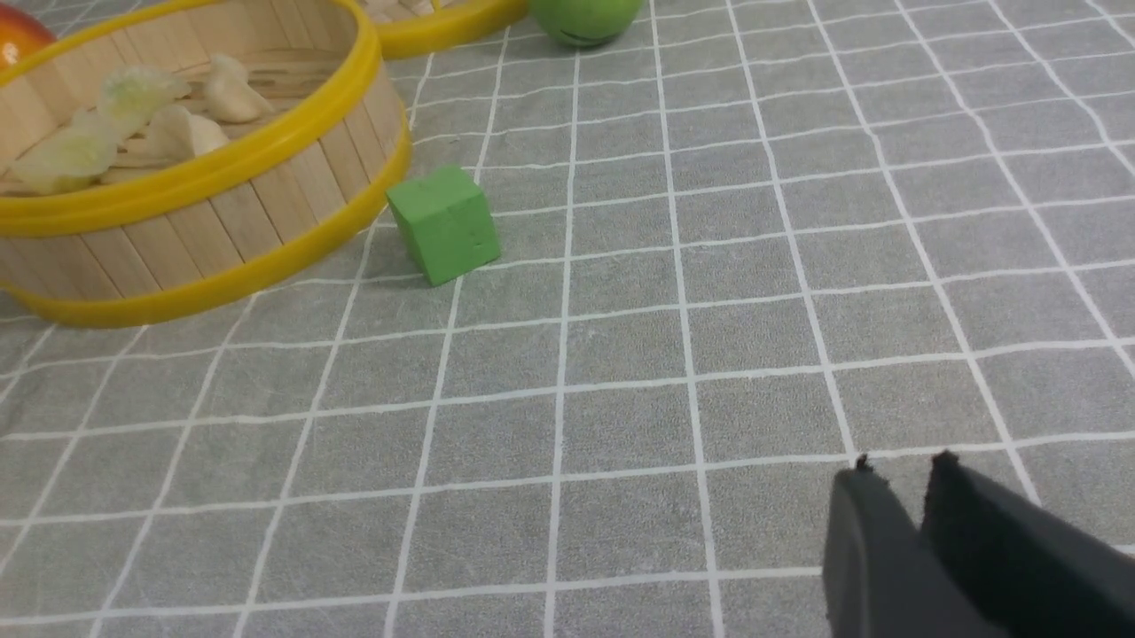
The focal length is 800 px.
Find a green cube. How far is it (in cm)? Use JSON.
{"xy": [439, 205], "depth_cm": 34.0}
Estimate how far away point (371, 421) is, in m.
0.305
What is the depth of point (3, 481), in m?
0.311
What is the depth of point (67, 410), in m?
0.334
